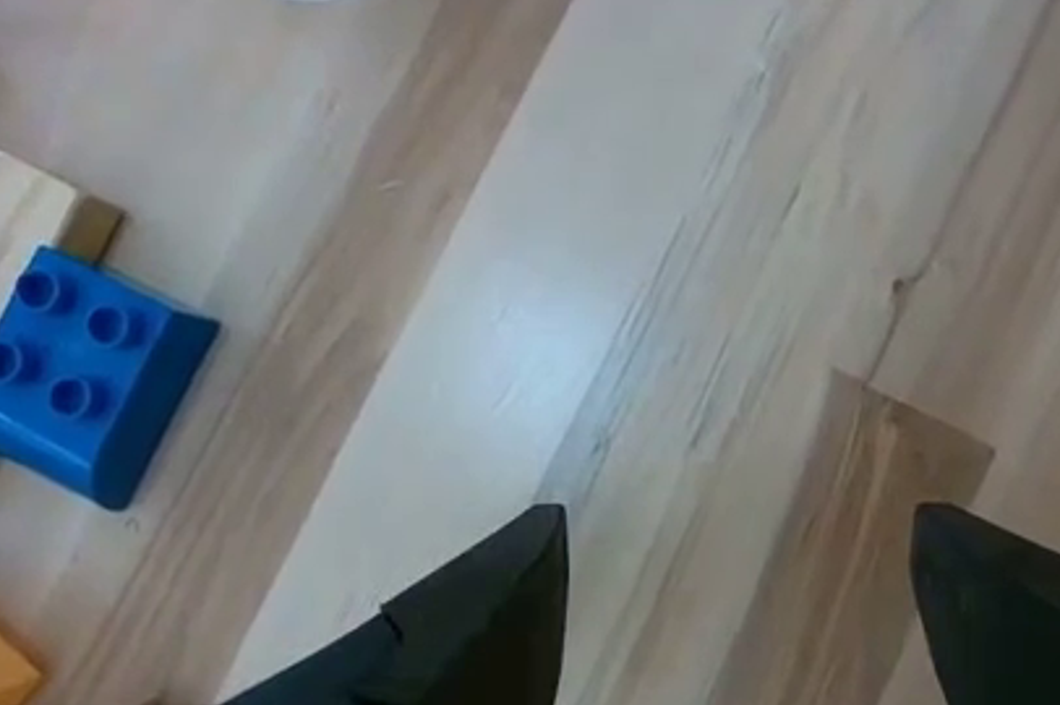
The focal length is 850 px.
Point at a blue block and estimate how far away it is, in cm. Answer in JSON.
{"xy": [92, 353], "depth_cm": 17.2}
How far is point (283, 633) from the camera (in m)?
0.188
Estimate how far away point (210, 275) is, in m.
0.192
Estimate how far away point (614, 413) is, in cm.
18.9
